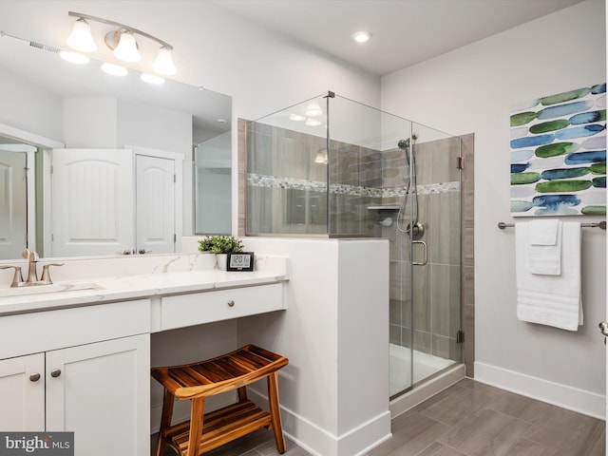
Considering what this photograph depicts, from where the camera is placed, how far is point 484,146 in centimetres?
269

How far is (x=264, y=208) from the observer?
232cm

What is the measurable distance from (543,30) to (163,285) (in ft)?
9.23

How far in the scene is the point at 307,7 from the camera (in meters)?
2.32

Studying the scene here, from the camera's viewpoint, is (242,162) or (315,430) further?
(242,162)

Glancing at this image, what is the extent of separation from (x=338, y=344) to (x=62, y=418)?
1.12m

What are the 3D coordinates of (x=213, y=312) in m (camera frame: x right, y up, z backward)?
(-0.42, -0.39, -1.67)

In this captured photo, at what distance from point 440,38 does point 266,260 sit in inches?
82.7

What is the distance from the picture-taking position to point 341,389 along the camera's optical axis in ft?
5.73

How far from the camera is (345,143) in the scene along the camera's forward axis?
202cm

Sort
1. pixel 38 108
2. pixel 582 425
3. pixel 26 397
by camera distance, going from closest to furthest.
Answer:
1. pixel 26 397
2. pixel 38 108
3. pixel 582 425

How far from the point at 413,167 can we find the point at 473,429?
1.60 metres

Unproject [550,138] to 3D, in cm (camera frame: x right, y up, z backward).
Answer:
(159, 58, -235)

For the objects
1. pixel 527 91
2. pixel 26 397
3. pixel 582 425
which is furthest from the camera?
pixel 527 91

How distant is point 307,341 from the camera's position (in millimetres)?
1877

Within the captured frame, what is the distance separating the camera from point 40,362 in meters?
1.23

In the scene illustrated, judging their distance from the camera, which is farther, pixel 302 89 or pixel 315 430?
pixel 302 89

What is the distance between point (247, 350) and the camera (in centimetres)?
200

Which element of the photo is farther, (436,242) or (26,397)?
(436,242)

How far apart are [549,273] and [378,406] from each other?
4.45 feet

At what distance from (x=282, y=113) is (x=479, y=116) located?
1.51 m

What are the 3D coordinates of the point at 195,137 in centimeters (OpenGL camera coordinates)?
(-66, 55, -222)

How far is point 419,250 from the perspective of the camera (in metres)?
2.52
